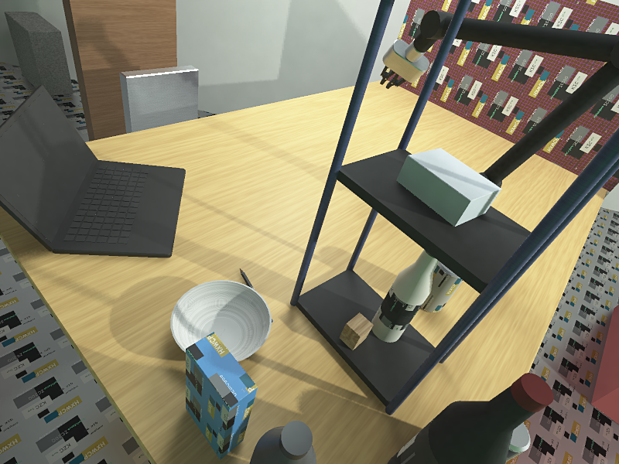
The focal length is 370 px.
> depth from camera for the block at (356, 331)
About 63.6 cm.
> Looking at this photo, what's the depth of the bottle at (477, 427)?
About 38.2 cm.
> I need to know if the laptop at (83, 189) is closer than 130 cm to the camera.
Yes.
